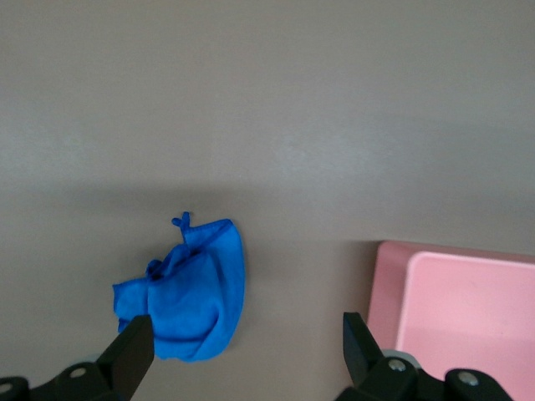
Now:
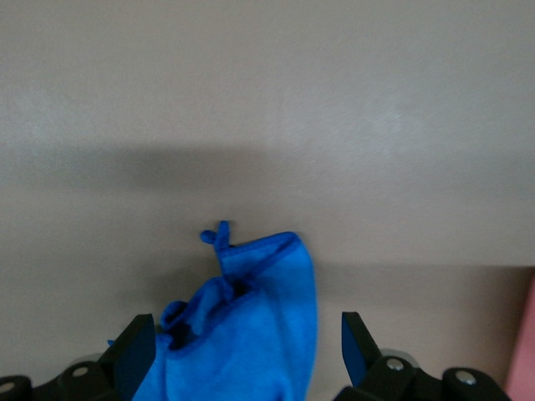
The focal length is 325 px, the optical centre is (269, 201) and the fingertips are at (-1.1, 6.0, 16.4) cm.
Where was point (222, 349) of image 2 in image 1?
[182, 286]
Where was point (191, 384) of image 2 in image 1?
[162, 304]
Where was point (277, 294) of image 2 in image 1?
[218, 256]
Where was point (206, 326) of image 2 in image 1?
[173, 271]
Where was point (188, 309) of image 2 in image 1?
[162, 265]
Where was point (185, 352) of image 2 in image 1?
[159, 282]
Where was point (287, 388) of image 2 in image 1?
[221, 311]
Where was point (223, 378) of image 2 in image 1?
[182, 302]
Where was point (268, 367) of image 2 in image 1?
[210, 297]
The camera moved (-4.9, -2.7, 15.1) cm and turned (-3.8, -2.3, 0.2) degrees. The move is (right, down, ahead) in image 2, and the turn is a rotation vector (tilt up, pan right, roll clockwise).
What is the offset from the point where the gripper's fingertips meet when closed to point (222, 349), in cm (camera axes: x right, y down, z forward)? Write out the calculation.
Same point in image 1: (182, 286)
Lens distortion: small
Corrected for the turn = (182, 286) rotated by (3.8, 2.3, -0.2) degrees = (197, 263)
Parallax in y = 263 - 349 = -86 px
Pixels from centre = 263 - 201 = 62 px
Depth = (focal length * move down - pixels from centre * move ahead) / parallax = (325 * (-2.7) - 62 * 15.1) / (-86) = (-877.5 - 936.2) / (-86) = -1813.7 / (-86) = 21.1 cm
Right of the camera = (x - centre x) * depth / focal length = (222 - 269) * 21.1 / 325 = -3.1 cm
Down from the camera = (y - centre y) * depth / focal length = (349 - 201) * 21.1 / 325 = 9.6 cm
Offset = (right, down, depth) - fingertips = (-3.1, 9.6, 21.1) - (-1.1, 6.0, 16.4) = (-2.0, 3.6, 4.7) cm
Would the fingertips close on that exact spot? no
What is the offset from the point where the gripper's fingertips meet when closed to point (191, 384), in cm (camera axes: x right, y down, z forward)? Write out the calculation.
Same point in image 1: (162, 304)
Lens distortion: small
Corrected for the turn = (162, 304) rotated by (3.8, 2.3, -0.2) degrees = (178, 280)
Parallax in y = 280 - 384 = -104 px
Pixels from centre = 280 - 201 = 79 px
Depth = (focal length * move down - pixels from centre * move ahead) / parallax = (325 * (-2.7) - 79 * 15.1) / (-104) = (-877.5 - 1192.9) / (-104) = -2070.4 / (-104) = 19.9 cm
Right of the camera: about -4.9 cm
Down from the camera: about 11.4 cm
Offset = (right, down, depth) - fingertips = (-4.9, 11.4, 19.9) - (-1.1, 6.0, 16.4) = (-3.8, 5.4, 3.5) cm
Would the fingertips close on that exact spot? no
